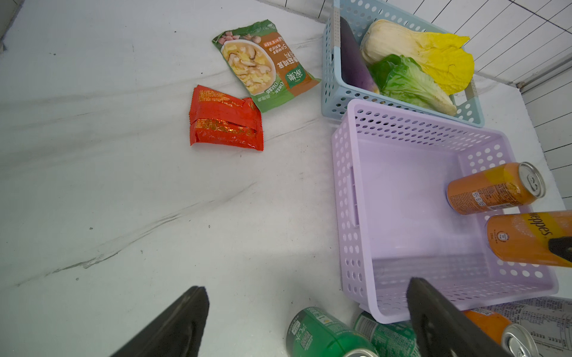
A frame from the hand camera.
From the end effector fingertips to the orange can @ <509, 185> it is 37.2 centimeters.
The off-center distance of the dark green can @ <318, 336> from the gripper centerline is 2.4 centimeters right.
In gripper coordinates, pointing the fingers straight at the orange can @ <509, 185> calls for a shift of 31.3 centimeters right and 5.0 centimeters down.
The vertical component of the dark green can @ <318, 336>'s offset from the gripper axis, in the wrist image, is 12.0 centimeters down.
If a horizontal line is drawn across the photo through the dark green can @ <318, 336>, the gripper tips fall above it.
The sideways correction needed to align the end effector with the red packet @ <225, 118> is 9.2 centimeters left.
